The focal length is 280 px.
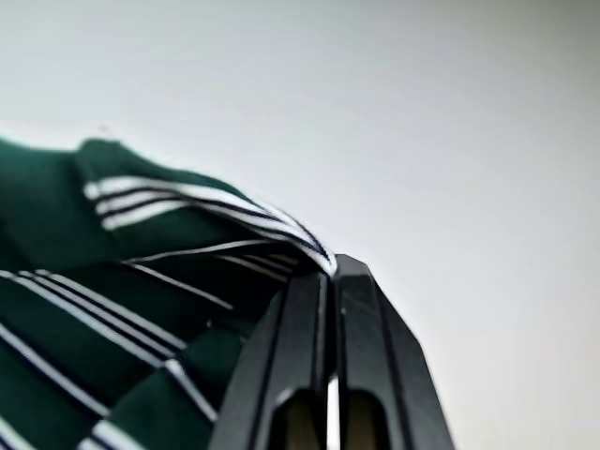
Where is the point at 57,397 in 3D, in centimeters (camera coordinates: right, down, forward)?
(-10.6, 6.8, 12.2)

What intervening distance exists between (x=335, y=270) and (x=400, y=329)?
0.073 ft

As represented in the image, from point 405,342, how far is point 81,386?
0.455 ft

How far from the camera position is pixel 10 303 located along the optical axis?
0.124 meters

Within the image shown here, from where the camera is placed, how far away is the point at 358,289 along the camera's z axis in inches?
2.81

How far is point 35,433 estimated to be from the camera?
11.4 centimetres

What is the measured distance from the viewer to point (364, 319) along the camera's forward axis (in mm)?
65

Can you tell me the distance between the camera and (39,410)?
0.395 ft

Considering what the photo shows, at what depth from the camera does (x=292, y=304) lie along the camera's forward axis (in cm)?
6.9

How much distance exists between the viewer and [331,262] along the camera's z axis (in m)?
0.081

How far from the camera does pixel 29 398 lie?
0.122 meters

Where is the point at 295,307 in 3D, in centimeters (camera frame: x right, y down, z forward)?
(-0.2, 1.6, 6.8)

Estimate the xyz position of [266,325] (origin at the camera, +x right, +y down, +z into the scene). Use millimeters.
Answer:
(-8, 20, 65)

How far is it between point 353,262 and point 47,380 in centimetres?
14.7

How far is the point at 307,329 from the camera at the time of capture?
0.209 feet
